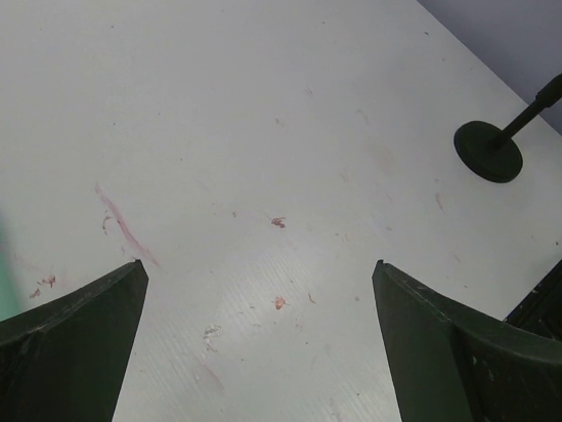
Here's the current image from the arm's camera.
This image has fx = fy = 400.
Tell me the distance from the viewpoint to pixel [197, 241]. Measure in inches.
Roughly 16.0 inches from the viewpoint.

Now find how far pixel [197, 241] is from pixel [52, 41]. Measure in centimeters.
My estimate is 32.1 centimeters.

